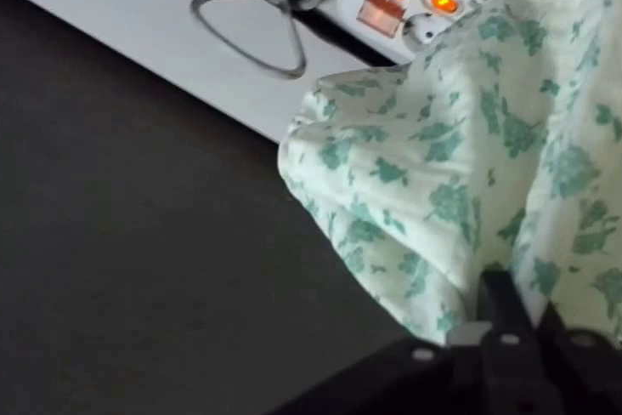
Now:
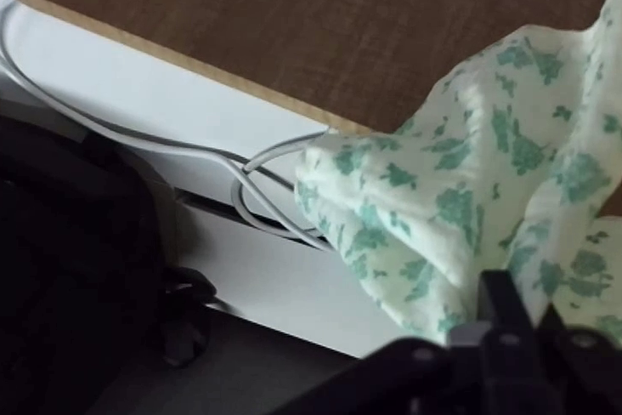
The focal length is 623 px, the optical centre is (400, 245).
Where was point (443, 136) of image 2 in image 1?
moved
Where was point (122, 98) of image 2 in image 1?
out of view
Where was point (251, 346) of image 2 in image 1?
out of view
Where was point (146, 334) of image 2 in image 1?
out of view
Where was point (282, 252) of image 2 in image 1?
out of view
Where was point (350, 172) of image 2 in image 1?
moved
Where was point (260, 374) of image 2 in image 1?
out of view
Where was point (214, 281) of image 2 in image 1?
out of view
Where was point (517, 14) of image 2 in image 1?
out of view
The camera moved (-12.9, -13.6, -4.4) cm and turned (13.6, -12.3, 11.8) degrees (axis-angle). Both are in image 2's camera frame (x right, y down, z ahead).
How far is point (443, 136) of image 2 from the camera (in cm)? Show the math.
In image 1: it moved, so can't triangulate
Depth ~ 17.8 cm
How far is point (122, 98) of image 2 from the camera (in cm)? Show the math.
In image 1: out of view, so can't triangulate
Depth ~ 61.1 cm
